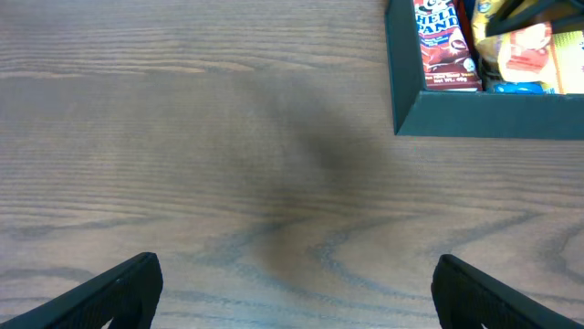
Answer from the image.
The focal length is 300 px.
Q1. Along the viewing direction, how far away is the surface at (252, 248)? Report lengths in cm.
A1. 28 cm

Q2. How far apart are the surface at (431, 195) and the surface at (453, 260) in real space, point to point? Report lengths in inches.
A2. 9 in

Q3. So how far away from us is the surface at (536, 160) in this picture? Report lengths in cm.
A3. 30 cm

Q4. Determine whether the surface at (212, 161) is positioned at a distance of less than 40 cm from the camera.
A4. yes

